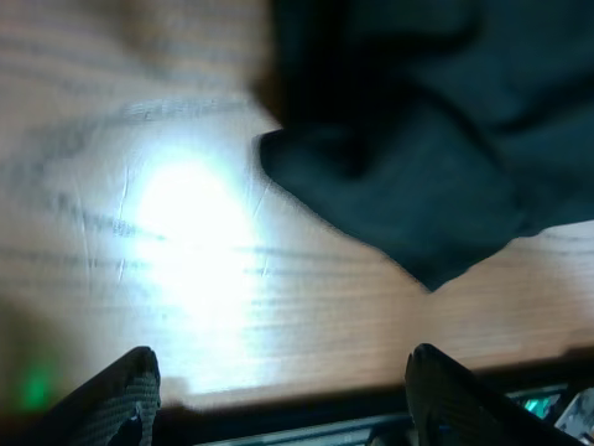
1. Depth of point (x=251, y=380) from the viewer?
approximately 25.3 cm
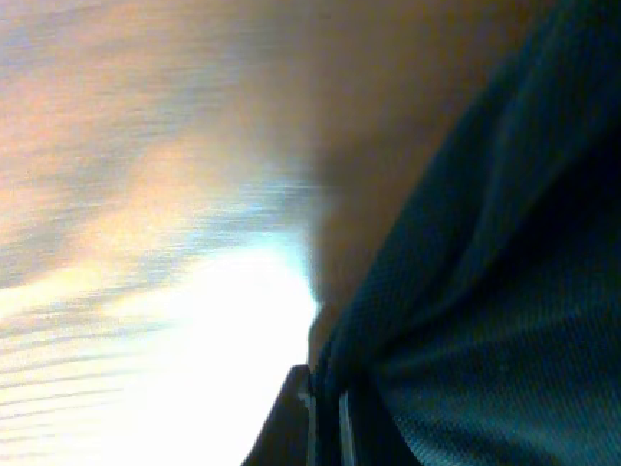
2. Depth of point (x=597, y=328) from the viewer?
approximately 8.2 cm
